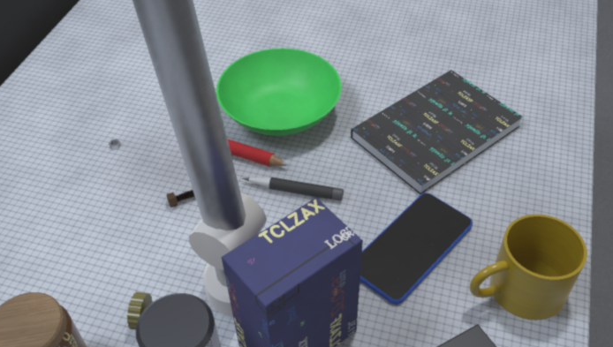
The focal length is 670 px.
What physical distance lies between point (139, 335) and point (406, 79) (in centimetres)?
55.8

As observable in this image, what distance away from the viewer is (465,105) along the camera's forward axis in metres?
0.888

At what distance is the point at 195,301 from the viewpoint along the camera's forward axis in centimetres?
57.1

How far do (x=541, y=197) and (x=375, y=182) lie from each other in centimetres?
19.9

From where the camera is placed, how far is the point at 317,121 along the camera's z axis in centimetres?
84.0

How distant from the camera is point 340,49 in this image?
1003 millimetres

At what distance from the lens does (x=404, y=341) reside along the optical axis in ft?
2.217

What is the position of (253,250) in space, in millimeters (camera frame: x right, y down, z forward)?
(-45, 65, 564)

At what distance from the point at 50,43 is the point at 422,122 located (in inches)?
22.88

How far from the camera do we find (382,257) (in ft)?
2.415

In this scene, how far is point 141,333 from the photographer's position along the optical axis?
21.71 inches

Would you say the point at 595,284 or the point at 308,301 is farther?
the point at 595,284

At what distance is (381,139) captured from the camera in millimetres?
849

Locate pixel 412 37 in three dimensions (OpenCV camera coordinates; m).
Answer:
(0.161, -0.207, 1.019)

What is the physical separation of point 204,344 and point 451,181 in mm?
401

